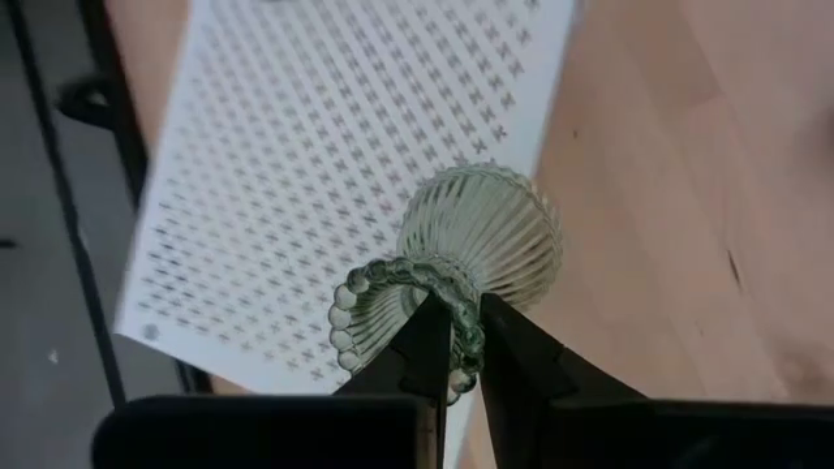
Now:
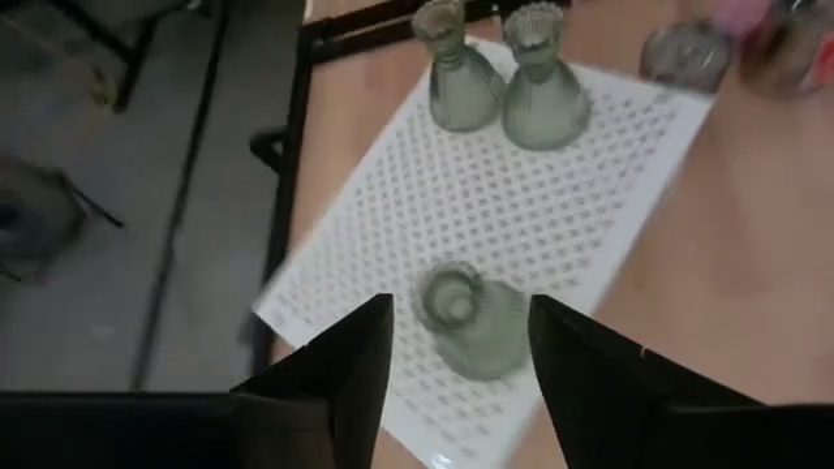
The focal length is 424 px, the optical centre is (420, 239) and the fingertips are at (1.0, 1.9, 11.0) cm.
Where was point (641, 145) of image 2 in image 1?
out of view
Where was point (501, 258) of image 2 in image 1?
[400, 132]
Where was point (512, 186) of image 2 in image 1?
[385, 27]
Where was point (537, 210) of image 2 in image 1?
[428, 48]
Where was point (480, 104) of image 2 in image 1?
out of view
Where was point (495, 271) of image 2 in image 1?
[398, 152]
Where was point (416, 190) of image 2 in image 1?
[261, 79]
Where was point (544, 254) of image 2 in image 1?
[454, 107]
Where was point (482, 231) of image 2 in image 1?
[366, 103]
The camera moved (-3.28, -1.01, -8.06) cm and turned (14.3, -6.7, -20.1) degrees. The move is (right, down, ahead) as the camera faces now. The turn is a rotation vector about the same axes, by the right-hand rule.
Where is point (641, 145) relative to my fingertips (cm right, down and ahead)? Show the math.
In image 1: out of view, so can't triangulate
Depth by eye ≈ 30.3 cm
Right of the camera ≈ 16.0 cm
Down from the camera ≈ -6.8 cm
Offset = (right, down, depth) − fingertips = (16.0, -6.8, 30.3) − (1.0, 1.9, 11.0) = (15.0, -8.7, 19.3) cm
Between the fingers? no
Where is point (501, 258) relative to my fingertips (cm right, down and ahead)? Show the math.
In image 1: (400, 132)
Lens distortion: small
Without the rotation = (400, 132) rotated by (-14.3, 6.7, 20.1) degrees = (468, 246)
Parallax in x = 468 − 501 = -33 px
Pixels from centre = 468 − 420 = 48 px
Depth = (focal length × move right − pixels from centre × move ahead) ÷ parallax = (424 × (-3.28) − 48 × (-8.06)) ÷ (-33) = (-1390.72 − (-386.88)) ÷ (-33) = -1003.84 ÷ (-33) = 30.4 cm
Right of the camera = (x − centre x) × depth ÷ focal length = (501 − 420) × 30.4 ÷ 424 = 5.8 cm
Down from the camera = (y − centre y) × depth ÷ focal length = (258 − 239) × 30.4 ÷ 424 = 1.4 cm
Offset = (right, down, depth) − fingertips = (5.8, 1.4, 30.4) − (1.0, 1.9, 11.0) = (4.8, -0.5, 19.4) cm
Between the fingers? no
